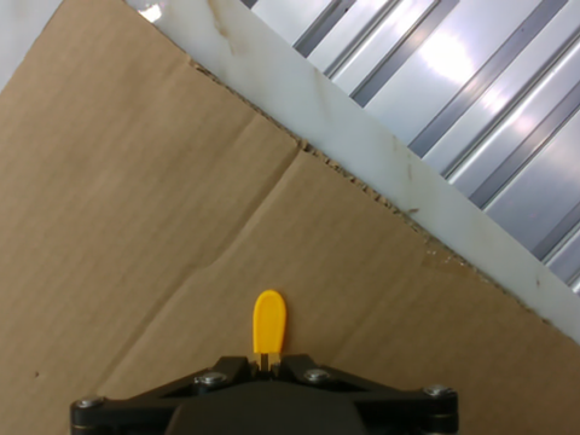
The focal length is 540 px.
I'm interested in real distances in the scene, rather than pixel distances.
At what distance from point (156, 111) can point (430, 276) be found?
0.548ft

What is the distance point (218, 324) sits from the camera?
0.951 feet

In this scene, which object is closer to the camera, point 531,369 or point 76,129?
point 531,369

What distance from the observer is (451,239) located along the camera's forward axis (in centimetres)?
28.2

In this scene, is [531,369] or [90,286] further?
[90,286]

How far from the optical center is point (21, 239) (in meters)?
0.30

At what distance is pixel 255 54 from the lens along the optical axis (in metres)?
0.29

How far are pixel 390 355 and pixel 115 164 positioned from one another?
6.97 inches

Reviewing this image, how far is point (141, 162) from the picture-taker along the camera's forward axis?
0.29 metres

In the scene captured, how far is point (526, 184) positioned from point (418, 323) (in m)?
0.09

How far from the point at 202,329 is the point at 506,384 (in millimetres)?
156

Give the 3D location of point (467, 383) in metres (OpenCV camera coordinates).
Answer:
(0.088, 0.083, 0.277)

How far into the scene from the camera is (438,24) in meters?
0.28

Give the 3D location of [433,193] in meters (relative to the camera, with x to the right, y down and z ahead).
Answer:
(0.074, -0.012, 0.283)

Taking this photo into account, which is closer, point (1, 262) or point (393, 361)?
point (393, 361)

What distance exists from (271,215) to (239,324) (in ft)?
0.20

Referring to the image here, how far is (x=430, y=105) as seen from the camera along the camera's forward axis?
0.28 metres

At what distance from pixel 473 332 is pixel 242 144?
151 millimetres

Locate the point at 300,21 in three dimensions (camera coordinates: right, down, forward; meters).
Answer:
(0.005, -0.105, 0.291)

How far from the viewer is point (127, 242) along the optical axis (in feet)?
0.97

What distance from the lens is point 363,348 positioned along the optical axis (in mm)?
282
